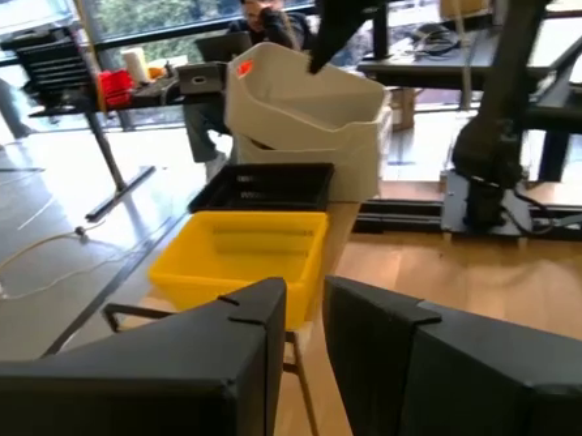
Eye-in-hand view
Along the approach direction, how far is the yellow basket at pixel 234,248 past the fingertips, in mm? 336 mm
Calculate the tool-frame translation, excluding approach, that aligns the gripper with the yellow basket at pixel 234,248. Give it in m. left by 0.047 m; down by 0.130 m
